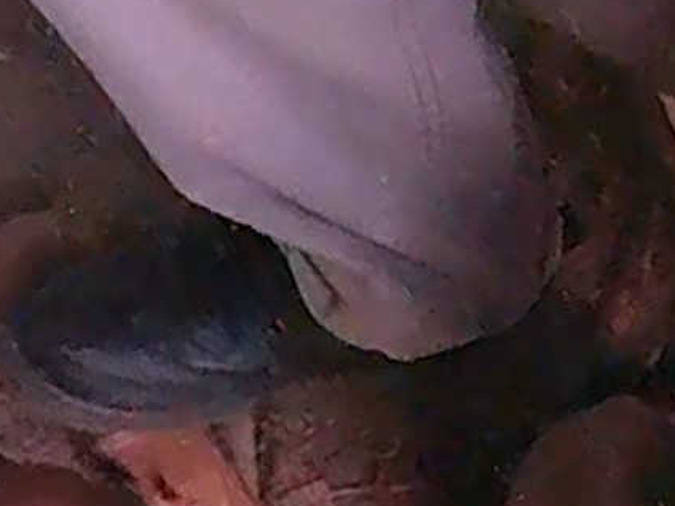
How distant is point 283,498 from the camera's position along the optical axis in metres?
0.663

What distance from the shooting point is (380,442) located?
0.679m

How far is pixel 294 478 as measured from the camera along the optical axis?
668 mm

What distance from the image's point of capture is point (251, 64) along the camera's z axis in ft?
1.385

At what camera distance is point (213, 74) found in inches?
16.82

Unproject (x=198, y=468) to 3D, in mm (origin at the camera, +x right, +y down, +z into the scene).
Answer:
(-72, 112, 588)

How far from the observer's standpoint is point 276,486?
666 millimetres

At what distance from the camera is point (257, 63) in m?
0.422

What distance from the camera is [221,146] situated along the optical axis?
0.459 meters

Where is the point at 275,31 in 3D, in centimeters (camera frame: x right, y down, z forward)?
(-2.2, -7.8, 41.0)

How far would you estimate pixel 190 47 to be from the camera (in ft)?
1.370

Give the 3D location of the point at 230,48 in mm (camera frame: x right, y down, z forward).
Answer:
(-39, -74, 418)
